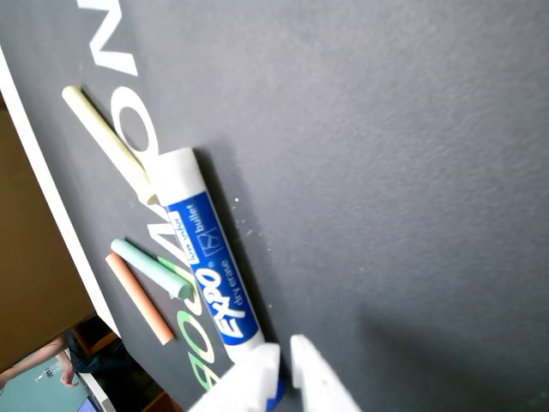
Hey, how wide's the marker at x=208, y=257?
~1.6 centimeters
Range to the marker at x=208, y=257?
~11.4 centimeters
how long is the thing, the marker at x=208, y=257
~8.3 centimeters
